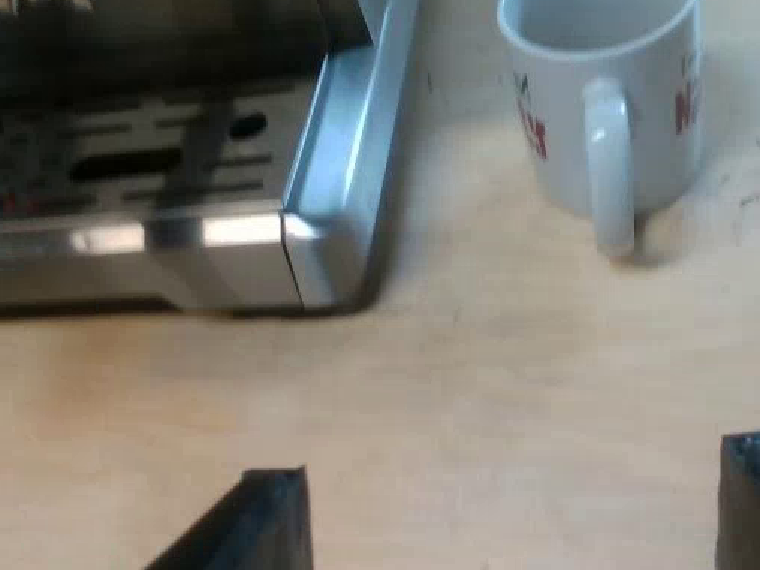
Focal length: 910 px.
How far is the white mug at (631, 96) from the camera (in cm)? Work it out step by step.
Physical span: about 7.7 cm
Endpoints: (518, 98), (700, 95)
Span in pixels = sqrt((700 - 518)^2 + (98 - 95)^2) = 182 px
Depth = focal length * physical span / span in pixels = 910 * 7.7 / 182 = 38.5 cm
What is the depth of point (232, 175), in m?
0.40
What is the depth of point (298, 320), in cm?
41.6
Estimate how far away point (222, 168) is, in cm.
40.5
